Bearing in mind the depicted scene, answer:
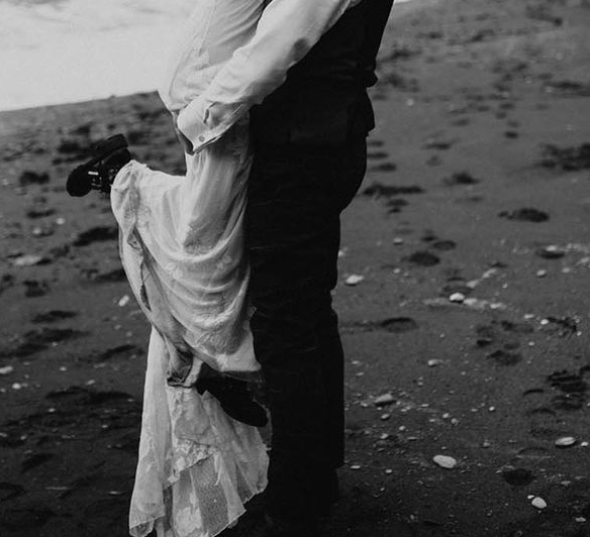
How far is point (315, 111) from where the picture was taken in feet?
7.05

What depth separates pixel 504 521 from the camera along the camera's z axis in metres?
2.63

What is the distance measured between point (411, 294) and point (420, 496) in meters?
1.60

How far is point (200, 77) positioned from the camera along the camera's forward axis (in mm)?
2221

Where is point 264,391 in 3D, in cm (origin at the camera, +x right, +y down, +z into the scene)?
(-8, 31, 243)

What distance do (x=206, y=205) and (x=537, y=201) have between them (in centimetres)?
338

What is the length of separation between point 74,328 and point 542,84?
17.6ft

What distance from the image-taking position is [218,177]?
224 cm

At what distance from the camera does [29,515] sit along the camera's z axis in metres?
2.80

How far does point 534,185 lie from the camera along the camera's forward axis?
18.3 feet

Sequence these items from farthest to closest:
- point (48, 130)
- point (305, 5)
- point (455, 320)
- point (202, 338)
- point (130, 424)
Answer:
point (48, 130), point (455, 320), point (130, 424), point (202, 338), point (305, 5)

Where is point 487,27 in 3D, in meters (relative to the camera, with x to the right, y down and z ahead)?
(2.40, -3.01, 12.12)

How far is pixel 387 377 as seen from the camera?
11.7 feet

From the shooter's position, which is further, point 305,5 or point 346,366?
point 346,366

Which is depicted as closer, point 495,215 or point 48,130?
point 495,215

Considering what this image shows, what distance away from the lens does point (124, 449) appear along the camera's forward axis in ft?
10.4

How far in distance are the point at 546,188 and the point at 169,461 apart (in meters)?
3.59

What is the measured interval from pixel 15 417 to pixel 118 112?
5794 mm

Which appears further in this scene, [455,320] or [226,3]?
[455,320]

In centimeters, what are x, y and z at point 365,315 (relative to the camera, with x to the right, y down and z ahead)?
(30, 20, 411)

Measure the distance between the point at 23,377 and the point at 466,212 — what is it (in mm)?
2589

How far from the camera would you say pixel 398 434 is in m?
3.17

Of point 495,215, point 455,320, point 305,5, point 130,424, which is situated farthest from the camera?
point 495,215
